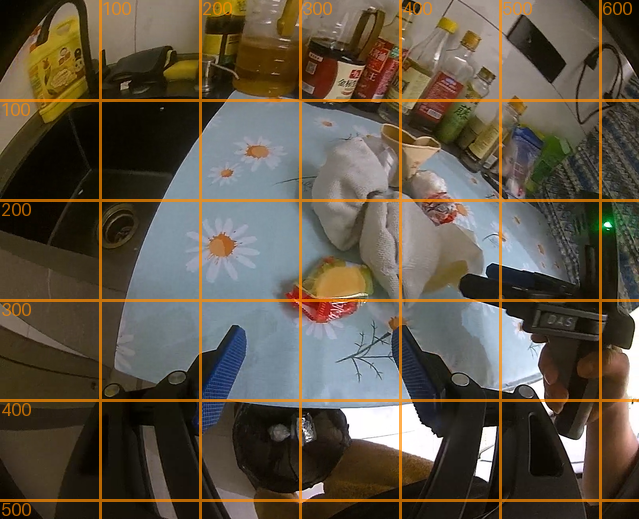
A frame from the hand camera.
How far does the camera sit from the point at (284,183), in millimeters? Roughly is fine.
257 mm

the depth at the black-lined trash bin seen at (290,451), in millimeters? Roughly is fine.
446 mm

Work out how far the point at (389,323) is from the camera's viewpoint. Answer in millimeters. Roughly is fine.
214 mm

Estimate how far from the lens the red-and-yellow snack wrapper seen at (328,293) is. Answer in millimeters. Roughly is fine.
186 mm

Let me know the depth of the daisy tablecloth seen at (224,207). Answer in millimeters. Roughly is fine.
222 mm

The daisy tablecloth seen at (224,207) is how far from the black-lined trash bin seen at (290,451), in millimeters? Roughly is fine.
547 mm

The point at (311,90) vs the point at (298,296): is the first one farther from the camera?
yep

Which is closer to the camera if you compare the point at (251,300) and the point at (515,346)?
the point at (251,300)

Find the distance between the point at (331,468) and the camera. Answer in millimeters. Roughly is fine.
394 mm

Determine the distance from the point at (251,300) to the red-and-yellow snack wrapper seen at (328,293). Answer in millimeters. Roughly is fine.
62 mm

